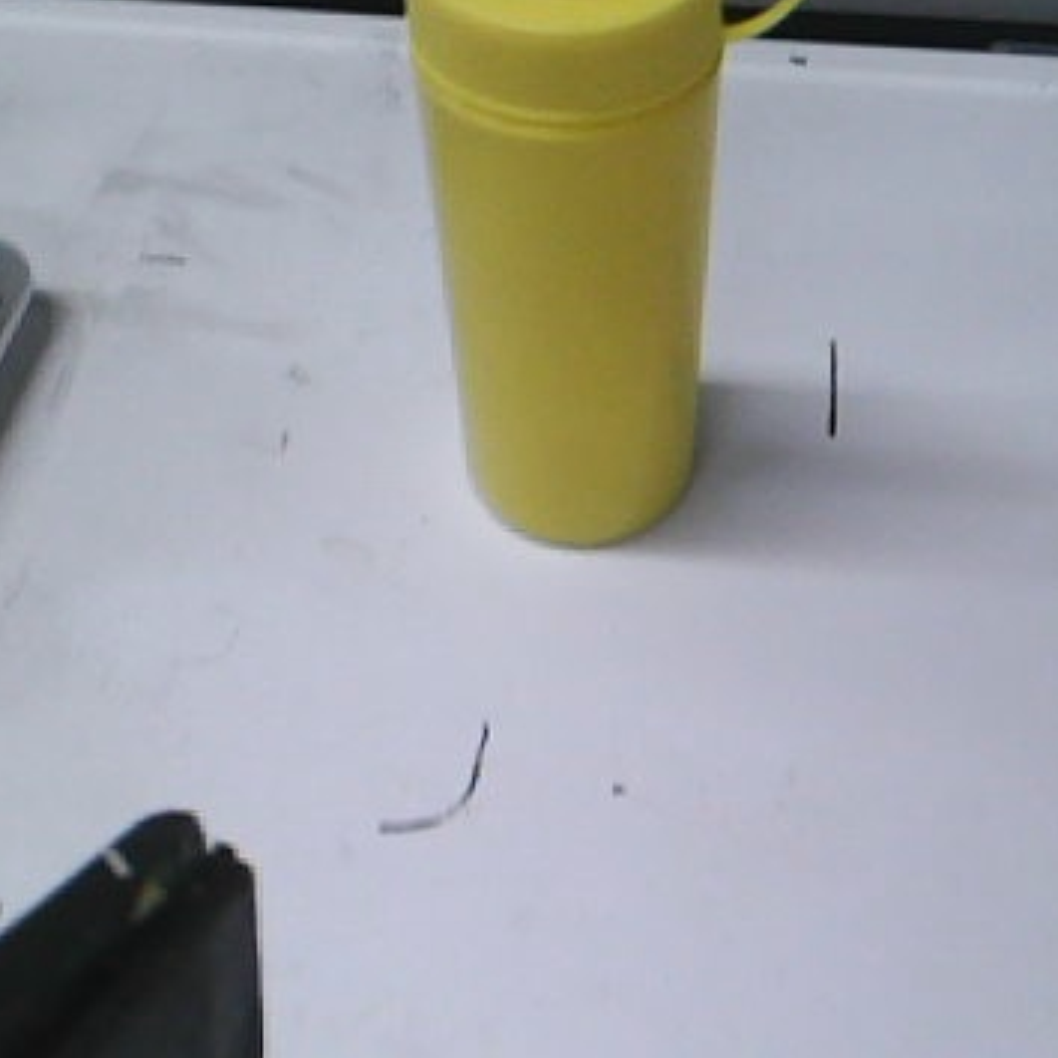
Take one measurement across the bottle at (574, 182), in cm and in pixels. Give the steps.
Physical size ≈ 5.8 cm
Edges: (434, 196), (713, 169)
Apparent size = √((713 - 434)² + (196 - 169)²) = 280 px
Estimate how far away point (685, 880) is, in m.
0.338
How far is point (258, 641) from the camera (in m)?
0.374
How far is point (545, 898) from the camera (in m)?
0.335
